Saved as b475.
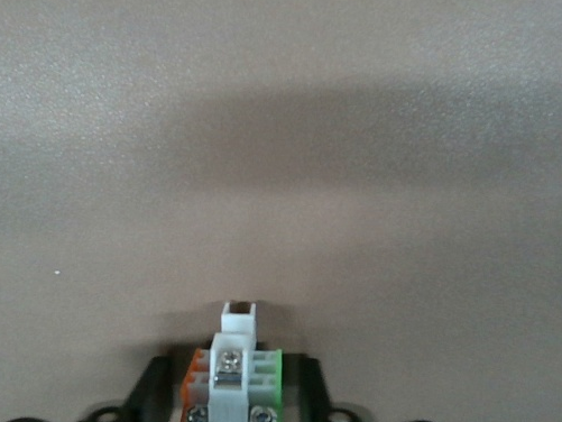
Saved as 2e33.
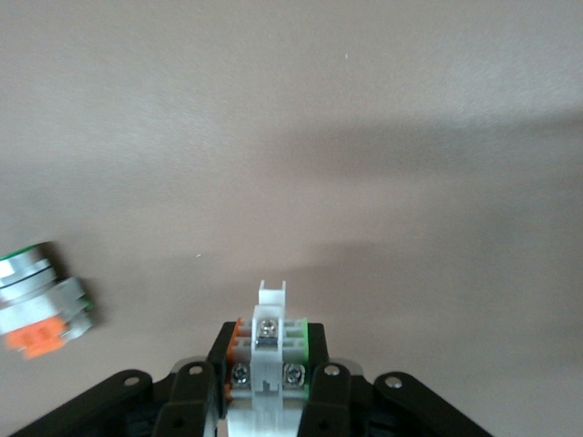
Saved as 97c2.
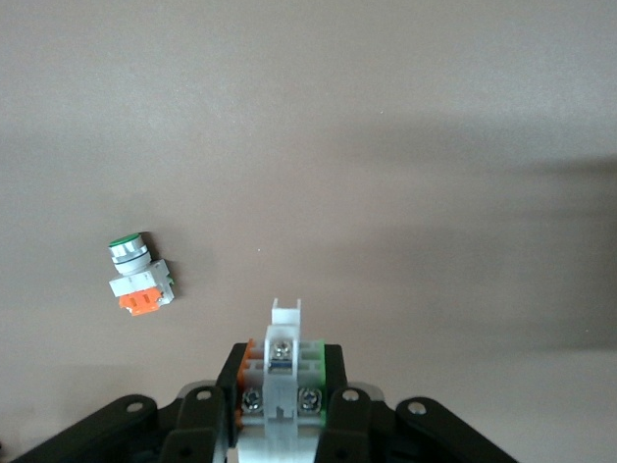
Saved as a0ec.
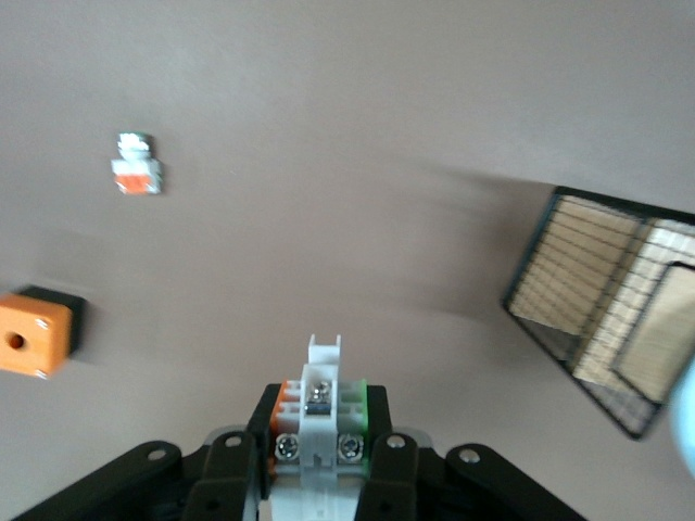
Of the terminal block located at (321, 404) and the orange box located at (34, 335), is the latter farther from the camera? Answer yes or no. yes
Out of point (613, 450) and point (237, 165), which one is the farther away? point (613, 450)
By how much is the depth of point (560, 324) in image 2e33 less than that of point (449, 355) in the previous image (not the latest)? 110 mm
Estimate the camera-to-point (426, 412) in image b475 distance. 164 mm
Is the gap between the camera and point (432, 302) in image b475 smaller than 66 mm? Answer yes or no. no
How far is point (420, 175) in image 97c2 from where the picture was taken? 302 mm
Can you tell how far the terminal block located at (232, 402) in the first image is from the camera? 118 mm
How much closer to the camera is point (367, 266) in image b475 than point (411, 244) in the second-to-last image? 168 mm
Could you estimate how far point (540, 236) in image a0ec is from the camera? 489 mm
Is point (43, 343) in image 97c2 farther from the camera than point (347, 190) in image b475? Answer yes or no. yes
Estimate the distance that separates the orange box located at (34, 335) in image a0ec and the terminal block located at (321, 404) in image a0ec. 478 mm
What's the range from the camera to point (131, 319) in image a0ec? 523 mm
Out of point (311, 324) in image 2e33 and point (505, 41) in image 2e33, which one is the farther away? point (505, 41) in image 2e33
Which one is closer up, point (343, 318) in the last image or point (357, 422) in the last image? point (357, 422) in the last image
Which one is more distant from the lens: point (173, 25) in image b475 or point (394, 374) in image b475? point (394, 374) in image b475
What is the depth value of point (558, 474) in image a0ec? 598 mm
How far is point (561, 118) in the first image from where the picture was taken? 144 mm
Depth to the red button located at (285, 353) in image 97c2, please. 126 mm
